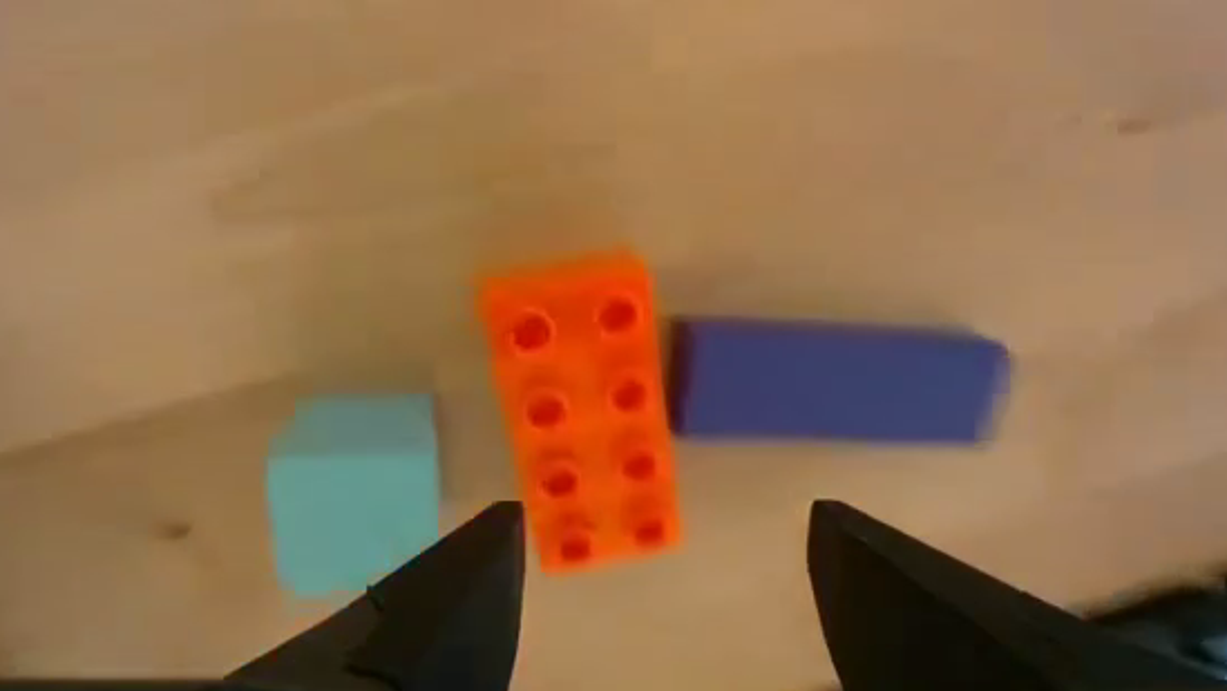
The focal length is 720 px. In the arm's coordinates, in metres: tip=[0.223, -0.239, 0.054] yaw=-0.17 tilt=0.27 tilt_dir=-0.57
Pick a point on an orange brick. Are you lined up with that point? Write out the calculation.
Orange brick: pixel (577, 408)
Where the gripper would land: (568, 384)
Error right in the picture ~ 0.002 m
Error up in the picture ~ -0.007 m
Picture right, in the arm's axes = (cos(yaw), sin(yaw)) = (cos(-0.17), sin(-0.17)) = (0.986, -0.169)
Picture up, in the arm's axes = (-sin(yaw), cos(yaw)) = (0.169, 0.986)
Move = error right * picture right + error up * picture up = 0.002 * (0.986, -0.169) + (-0.007) * (0.169, 0.986) = (0.001, -0.007) m
Goal = tip + move = (0.223, -0.239) + (0.001, -0.007) = (0.224, -0.246) m
Distance to move = sqrt(0.001**2 + (-0.007)**2) = 0.007 m
Lined up (within 0.02 m)? 0.007 < 0.02, so yes
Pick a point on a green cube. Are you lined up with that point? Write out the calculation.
Green cube: pixel (352, 486)
Where the gripper would land: (568, 384)
Error right in the picture ~ -0.049 m
Error up in the picture ~ -0.017 m
Picture right, in the arm's axes = (cos(yaw), sin(yaw)) = (cos(-0.17), sin(-0.17)) = (0.986, -0.169)
Picture up, in the arm's axes = (-sin(yaw), cos(yaw)) = (0.169, 0.986)
Move = error right * picture right + error up * picture up = -0.049 * (0.986, -0.169) + (-0.017) * (0.169, 0.986) = (-0.051, -0.008) m
Goal = tip + move = (0.223, -0.239) + (-0.051, -0.008) = (0.172, -0.247) m
Distance to move = sqrt((-0.051)**2 + (-0.008)**2) = 0.052 m
Lined up (within 0.02 m)? 0.052 >= 0.02, so no
